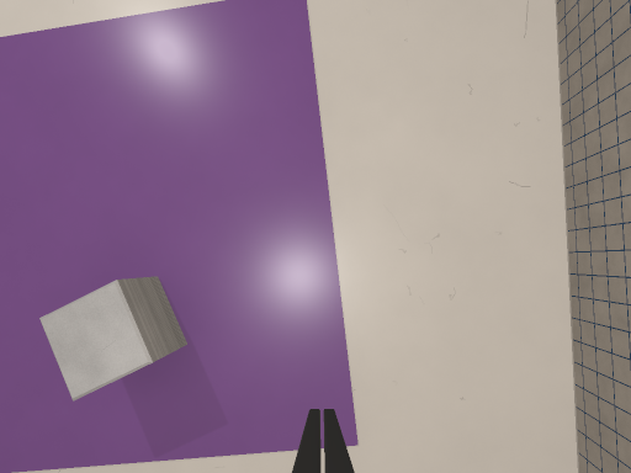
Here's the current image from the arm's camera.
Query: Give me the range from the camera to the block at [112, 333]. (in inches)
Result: 8.4
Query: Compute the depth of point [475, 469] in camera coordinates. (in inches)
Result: 9.6
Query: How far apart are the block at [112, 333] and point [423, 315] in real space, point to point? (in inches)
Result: 7.3
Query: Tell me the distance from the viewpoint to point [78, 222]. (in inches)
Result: 10.7
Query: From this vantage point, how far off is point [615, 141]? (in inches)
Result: 21.1
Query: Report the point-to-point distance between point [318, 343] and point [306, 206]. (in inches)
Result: 3.5
